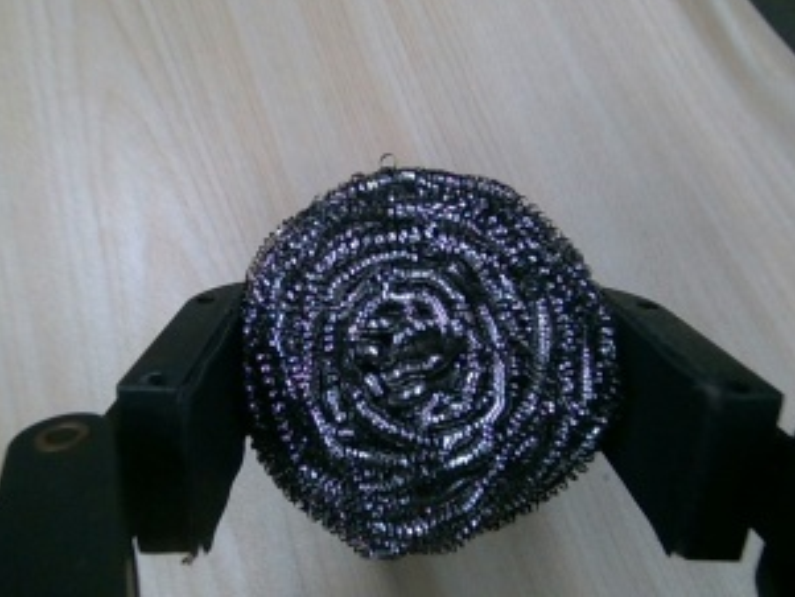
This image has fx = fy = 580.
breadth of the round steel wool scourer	0.048 m
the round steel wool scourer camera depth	0.069 m
